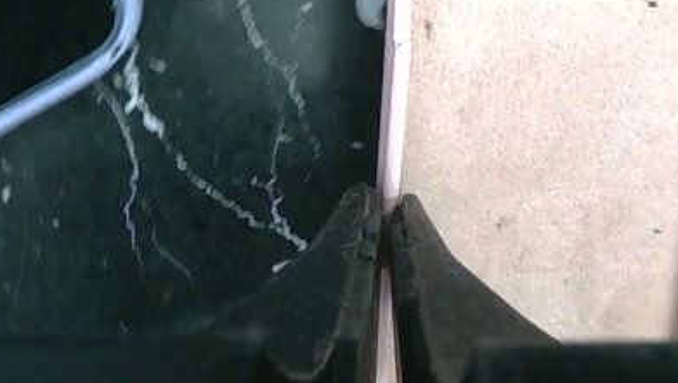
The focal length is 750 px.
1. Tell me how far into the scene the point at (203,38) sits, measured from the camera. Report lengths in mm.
155
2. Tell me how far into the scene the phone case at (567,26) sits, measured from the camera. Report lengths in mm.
165
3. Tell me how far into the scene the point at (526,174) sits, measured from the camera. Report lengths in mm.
176
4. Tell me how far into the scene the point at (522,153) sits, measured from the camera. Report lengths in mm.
174
